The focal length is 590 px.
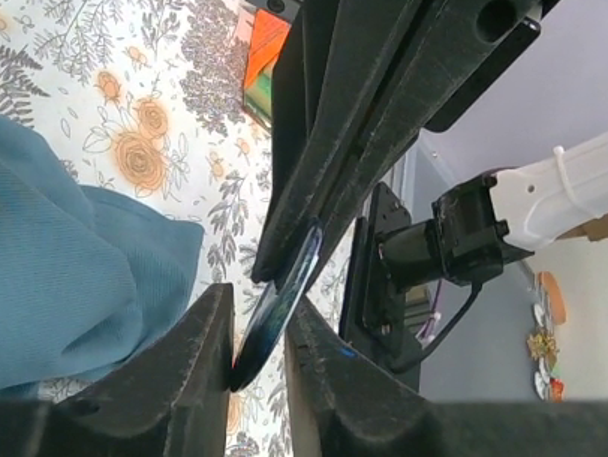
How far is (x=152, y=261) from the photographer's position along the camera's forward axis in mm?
331

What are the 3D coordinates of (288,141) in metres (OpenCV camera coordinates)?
(-0.005, -0.025, 0.169)

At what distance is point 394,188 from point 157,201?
38.4 cm

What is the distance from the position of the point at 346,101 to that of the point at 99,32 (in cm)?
32.9

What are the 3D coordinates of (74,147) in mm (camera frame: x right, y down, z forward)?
(-142, -50, 353)

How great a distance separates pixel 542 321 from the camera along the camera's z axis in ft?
3.40

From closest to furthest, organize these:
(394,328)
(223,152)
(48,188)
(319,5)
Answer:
(319,5) < (48,188) < (223,152) < (394,328)

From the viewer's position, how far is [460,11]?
118 mm

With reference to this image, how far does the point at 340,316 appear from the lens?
547 mm

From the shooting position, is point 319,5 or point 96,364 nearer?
point 319,5

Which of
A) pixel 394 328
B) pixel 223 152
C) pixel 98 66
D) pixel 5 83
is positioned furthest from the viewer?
pixel 394 328

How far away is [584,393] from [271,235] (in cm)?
266.5

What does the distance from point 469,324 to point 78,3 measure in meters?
0.60

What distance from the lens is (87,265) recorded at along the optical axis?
0.27m

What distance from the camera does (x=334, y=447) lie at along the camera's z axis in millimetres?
43

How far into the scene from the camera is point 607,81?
2.447ft

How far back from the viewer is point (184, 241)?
0.37 meters

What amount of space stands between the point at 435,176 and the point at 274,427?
51.6 centimetres

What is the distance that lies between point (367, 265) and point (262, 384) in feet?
0.67

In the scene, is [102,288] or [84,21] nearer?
[102,288]

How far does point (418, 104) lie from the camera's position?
13.3cm

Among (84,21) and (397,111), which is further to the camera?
(84,21)

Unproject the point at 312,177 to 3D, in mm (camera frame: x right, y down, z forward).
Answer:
(2, -12, 137)
